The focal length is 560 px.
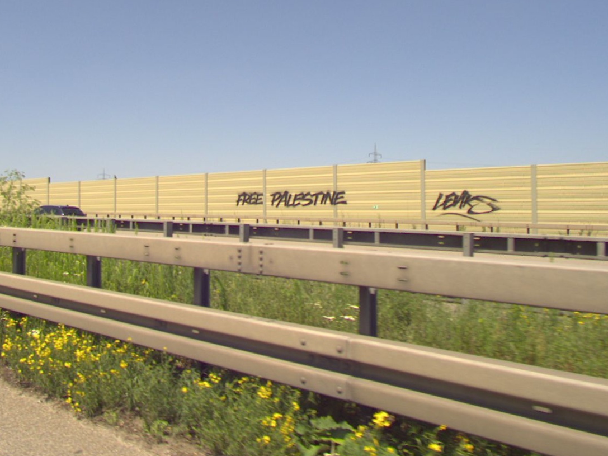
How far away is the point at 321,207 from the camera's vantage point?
3208cm

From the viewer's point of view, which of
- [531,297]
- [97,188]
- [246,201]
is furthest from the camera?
[97,188]

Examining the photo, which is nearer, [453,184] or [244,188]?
[453,184]

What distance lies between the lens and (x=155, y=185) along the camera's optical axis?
131 feet

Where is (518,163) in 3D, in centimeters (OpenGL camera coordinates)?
(943, 286, -2632)

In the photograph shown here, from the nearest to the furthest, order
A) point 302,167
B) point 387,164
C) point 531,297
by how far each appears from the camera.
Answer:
point 531,297 < point 387,164 < point 302,167

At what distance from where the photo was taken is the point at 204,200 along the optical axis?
37.1 meters

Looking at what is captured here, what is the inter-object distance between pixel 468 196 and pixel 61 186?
34.8 m

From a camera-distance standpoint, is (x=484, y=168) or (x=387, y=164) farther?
(x=387, y=164)

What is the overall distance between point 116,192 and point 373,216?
22155mm

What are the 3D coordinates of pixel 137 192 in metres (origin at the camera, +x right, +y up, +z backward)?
(-12.61, 2.60, -41.00)

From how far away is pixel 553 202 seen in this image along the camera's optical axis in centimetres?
2566

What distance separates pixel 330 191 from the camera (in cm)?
3169

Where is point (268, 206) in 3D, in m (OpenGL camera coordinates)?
(-2.23, 1.32, -34.16)

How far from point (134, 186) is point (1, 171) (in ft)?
110

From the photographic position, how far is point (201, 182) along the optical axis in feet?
122

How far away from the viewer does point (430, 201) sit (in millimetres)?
28621

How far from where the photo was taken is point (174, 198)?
38.8m

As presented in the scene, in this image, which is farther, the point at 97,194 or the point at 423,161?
the point at 97,194

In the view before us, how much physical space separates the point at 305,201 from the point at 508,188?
10.9 m

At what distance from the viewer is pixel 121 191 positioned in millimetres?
42088

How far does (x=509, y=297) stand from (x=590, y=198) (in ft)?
81.4

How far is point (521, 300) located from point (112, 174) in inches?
1699
